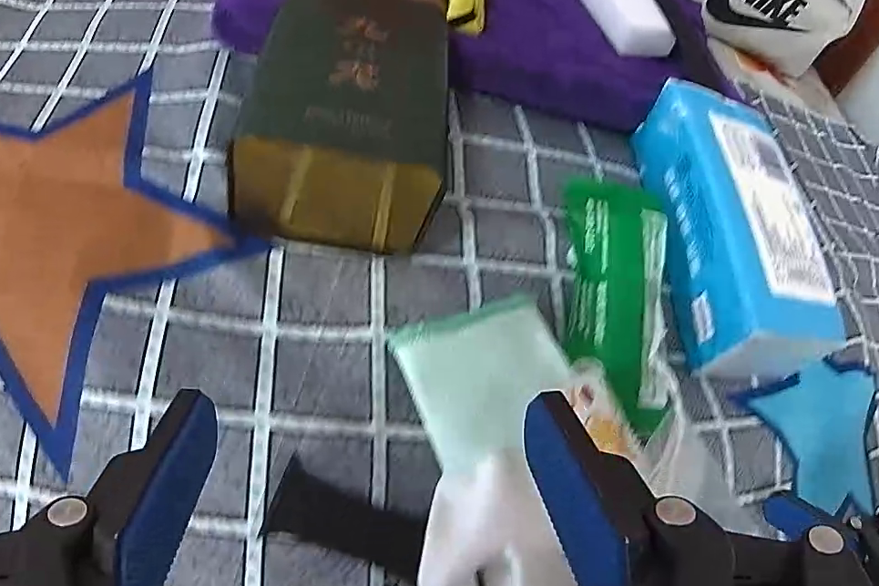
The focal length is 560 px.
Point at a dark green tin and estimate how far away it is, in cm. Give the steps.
Pixel: (344, 116)
Edges: (247, 93), (448, 130)
Size in pixels = √((448 − 247)² + (130 − 93)²) = 204 px
Actual size ≈ 7.6 cm
Depth = focal length × actual size / size in pixels = 560 × 7.6 / 204 = 20.9 cm
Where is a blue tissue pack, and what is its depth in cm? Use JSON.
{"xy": [736, 216], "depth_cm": 22.8}
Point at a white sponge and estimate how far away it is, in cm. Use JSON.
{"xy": [627, 15], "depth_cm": 35.8}
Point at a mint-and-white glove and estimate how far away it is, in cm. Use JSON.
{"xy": [476, 444], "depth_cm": 19.4}
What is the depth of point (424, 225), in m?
0.222
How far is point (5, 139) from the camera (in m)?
0.228
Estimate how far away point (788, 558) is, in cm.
6.1
